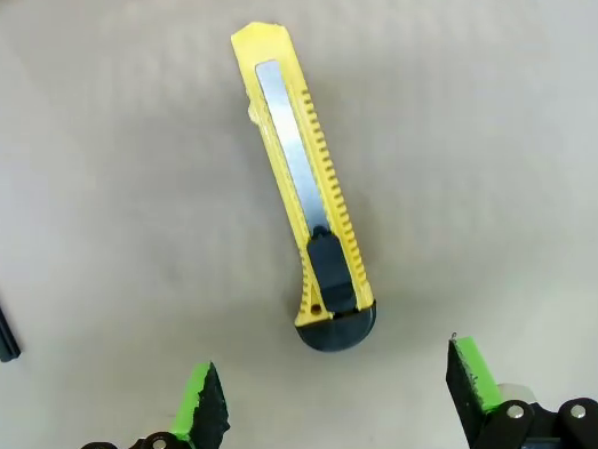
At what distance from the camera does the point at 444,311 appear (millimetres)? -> 188
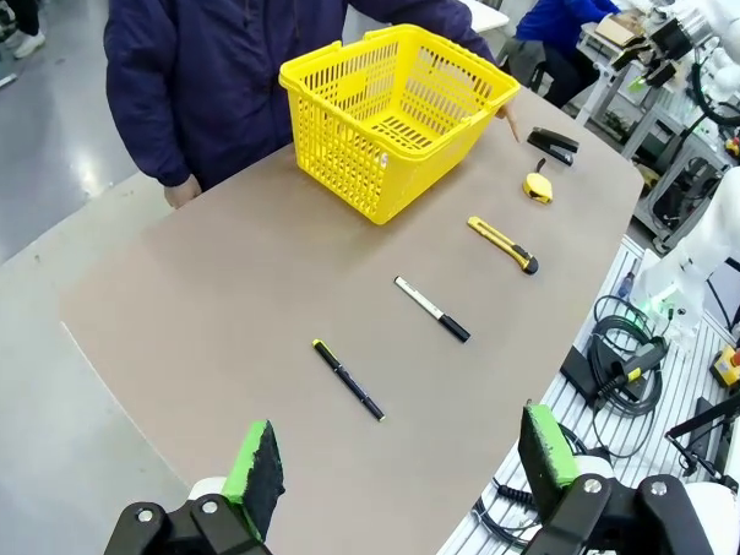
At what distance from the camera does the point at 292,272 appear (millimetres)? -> 624
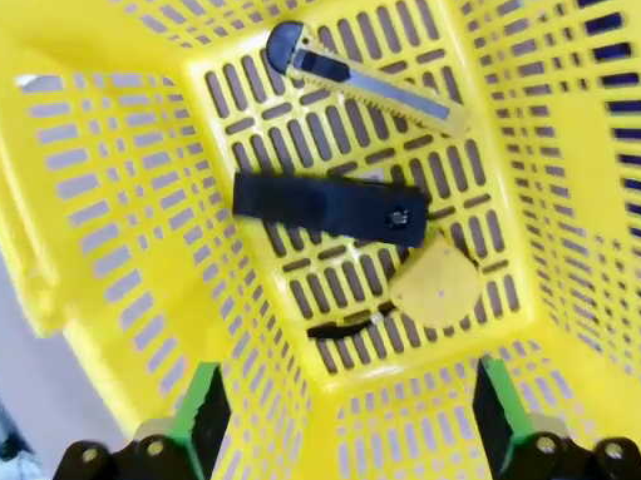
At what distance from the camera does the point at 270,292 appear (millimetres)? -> 330
